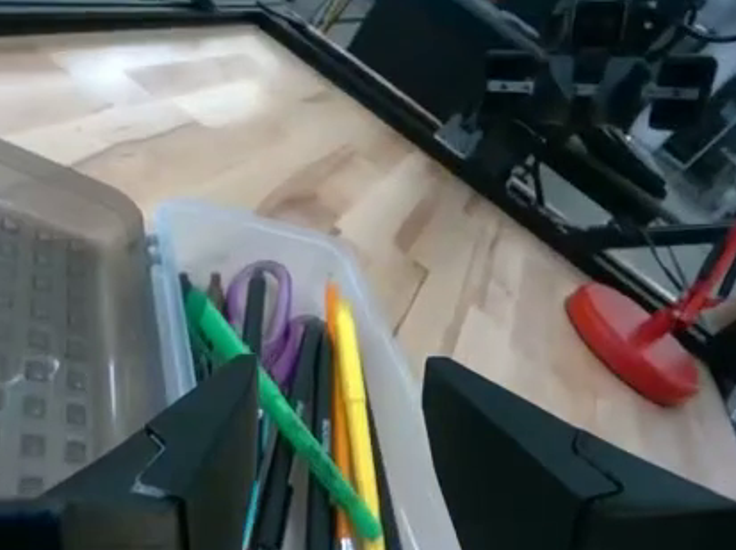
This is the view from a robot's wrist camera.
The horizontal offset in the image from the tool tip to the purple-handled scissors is 0.6 in left.
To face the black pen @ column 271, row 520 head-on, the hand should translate 0.7 in left and 4.7 in down.
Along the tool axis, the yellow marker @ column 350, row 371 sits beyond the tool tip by 7.0 in.
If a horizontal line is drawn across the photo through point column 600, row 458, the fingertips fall above it.
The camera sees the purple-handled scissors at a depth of 12.8 in.
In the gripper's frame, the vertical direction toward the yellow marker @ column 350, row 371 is down.
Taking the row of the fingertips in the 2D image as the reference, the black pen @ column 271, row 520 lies below it.
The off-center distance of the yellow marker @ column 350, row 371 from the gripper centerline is 0.8 in right.
